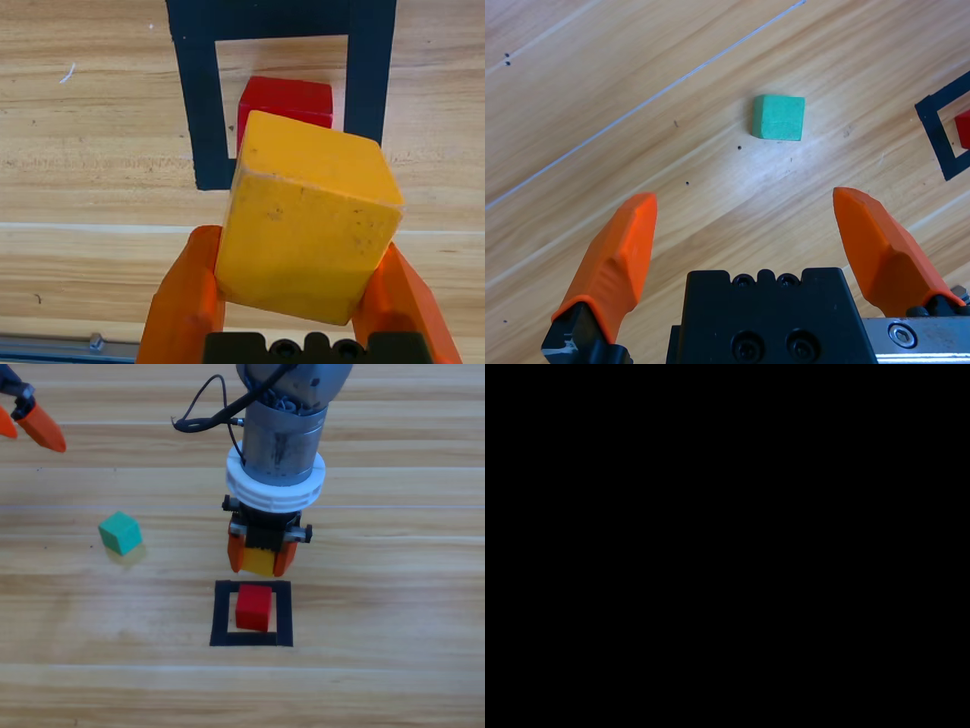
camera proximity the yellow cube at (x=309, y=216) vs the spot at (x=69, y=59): yellow cube at (x=309, y=216)
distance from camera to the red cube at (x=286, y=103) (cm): 18.6
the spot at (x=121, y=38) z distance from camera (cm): 21.8
